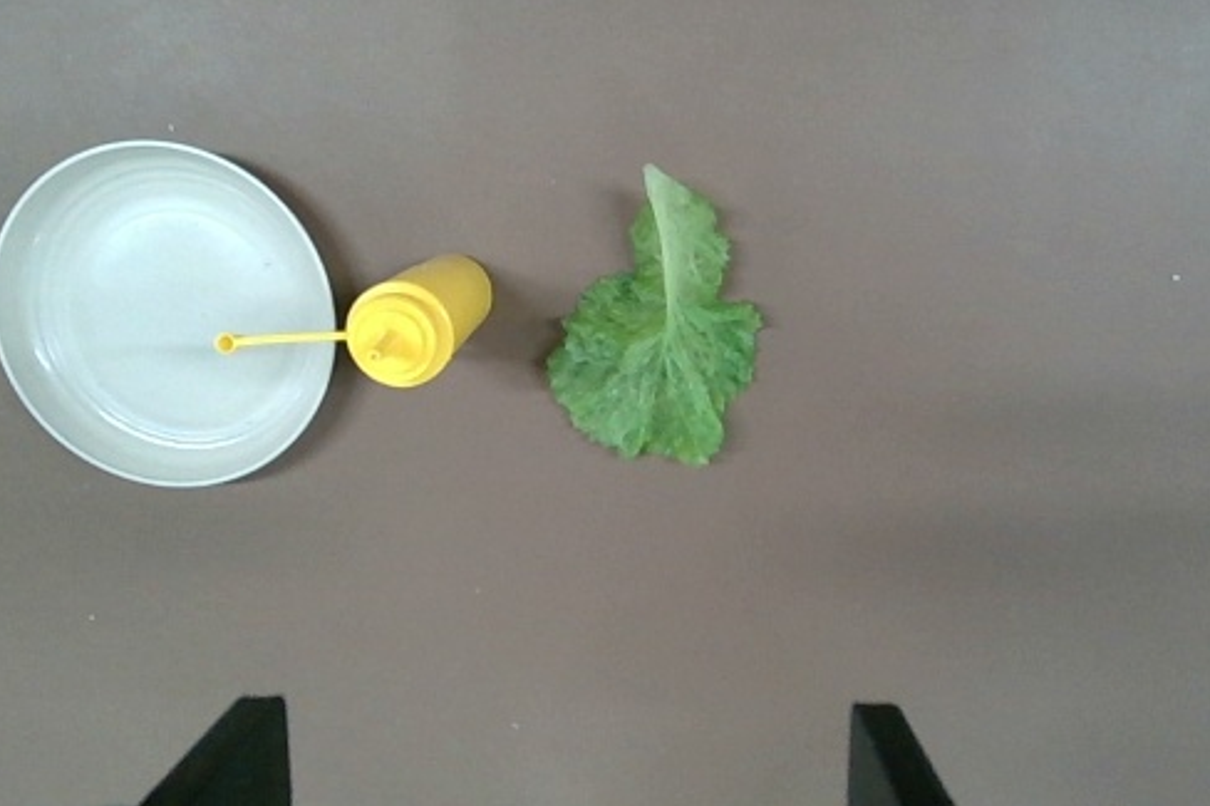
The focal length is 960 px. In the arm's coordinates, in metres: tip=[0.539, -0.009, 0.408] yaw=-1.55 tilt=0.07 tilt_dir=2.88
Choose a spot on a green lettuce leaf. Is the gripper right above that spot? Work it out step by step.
Green lettuce leaf: at (648, 370)
Spot straight below the gripper: (628, 355)
Error right in the image ~ 0.012 m
Error up in the image ~ -0.009 m
Image right, in the arm's axes = (cos(yaw), sin(yaw)) = (cos(-1.55), sin(-1.55)) = (0.021, -1.000)
Image up, in the arm's axes = (-sin(yaw), cos(yaw)) = (1.000, 0.021)
Move = error right * image right + error up * image up = 0.012 * (0.021, -1.000) + (-0.009) * (1.000, 0.021) = (-0.009, -0.012) m
Goal = tip + move = (0.539, -0.009) + (-0.009, -0.012) = (0.530, -0.021) m
Distance to move = sqrt((-0.009)**2 + (-0.012)**2) = 0.015 m
Lined up (within 0.02 m)? 0.015 < 0.02, so yes
